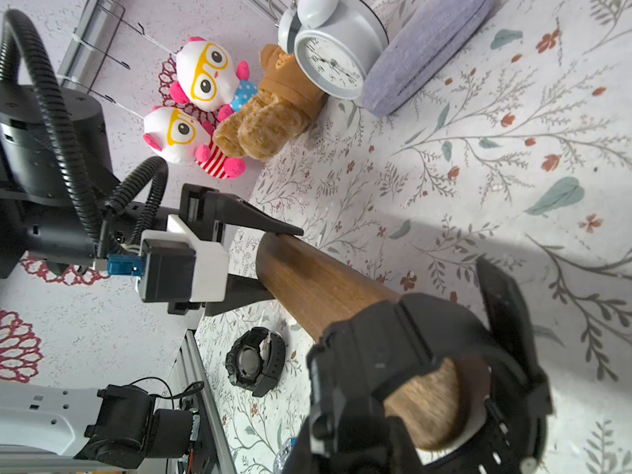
What's the depth of the spot at pixel (374,201) in this frame?
a: 1567 mm b: 740 mm c: 350 mm d: 165 mm

c

Depth to the spot at pixel (463,8), please.
a: 84 mm b: 526 mm c: 155 mm d: 285 mm

d

Is the gap between the camera and the spot at pixel (237,66) smaller than 400 mm?
a: Yes b: No

b

What's the range from the camera to the spot at pixel (425,73)?
a: 722 mm b: 68 mm c: 328 mm d: 149 mm

c

Between the spot at pixel (349,110) and the spot at pixel (200,100), which is nearer the lens?
a: the spot at pixel (200,100) b: the spot at pixel (349,110)

b

